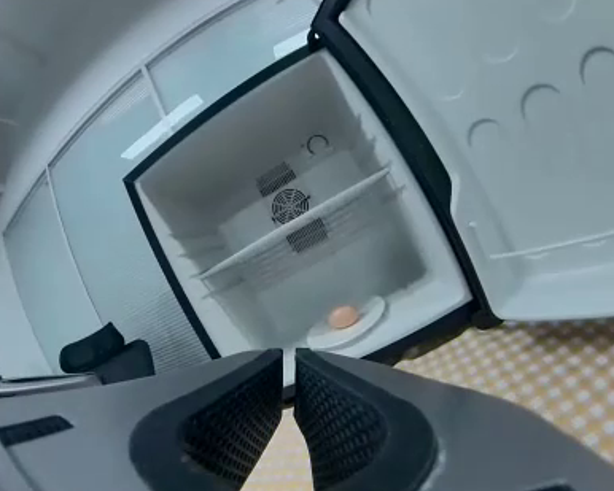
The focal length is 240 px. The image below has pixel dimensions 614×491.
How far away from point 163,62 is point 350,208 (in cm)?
150.8

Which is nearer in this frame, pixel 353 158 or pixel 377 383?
pixel 377 383

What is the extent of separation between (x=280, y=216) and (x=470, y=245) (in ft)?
1.272

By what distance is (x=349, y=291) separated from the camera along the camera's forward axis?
528 mm

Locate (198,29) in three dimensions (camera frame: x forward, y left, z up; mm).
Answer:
(1049, 631, 1300)

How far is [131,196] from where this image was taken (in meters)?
0.348

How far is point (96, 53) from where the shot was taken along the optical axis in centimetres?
109.6

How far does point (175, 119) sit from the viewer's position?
1.104 metres

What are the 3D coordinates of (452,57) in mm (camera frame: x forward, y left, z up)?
(172, -139, 171)

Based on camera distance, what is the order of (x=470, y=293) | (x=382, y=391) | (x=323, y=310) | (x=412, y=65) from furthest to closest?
1. (x=323, y=310)
2. (x=470, y=293)
3. (x=412, y=65)
4. (x=382, y=391)

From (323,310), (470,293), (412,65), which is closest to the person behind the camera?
(412,65)

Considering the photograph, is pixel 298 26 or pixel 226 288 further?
pixel 298 26

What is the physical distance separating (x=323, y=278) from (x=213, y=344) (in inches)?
10.70

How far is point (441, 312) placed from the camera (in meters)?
0.314

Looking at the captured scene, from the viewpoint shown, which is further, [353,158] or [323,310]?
[323,310]

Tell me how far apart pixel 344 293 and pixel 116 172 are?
1.468 meters

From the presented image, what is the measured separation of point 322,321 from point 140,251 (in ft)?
3.924

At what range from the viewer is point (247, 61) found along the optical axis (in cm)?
105.4

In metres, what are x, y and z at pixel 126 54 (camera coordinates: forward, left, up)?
(1.088, 1.193, 1.285)

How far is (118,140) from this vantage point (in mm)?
1139

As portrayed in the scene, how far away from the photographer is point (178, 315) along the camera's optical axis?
1.192 meters

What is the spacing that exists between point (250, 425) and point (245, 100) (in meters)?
0.378

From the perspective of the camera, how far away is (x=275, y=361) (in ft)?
0.321
